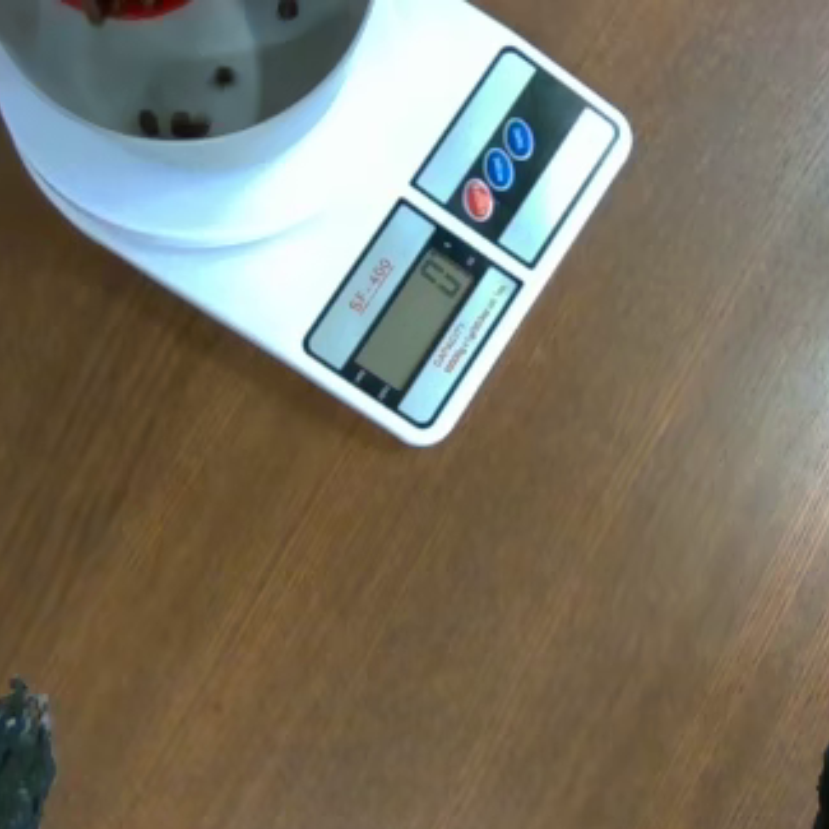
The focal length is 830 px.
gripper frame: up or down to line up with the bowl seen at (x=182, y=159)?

up

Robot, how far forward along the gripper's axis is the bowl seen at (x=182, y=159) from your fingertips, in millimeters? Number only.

196

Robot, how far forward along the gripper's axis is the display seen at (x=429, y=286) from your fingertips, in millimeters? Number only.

234

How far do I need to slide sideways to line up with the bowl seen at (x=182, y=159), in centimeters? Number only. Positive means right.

-8.1

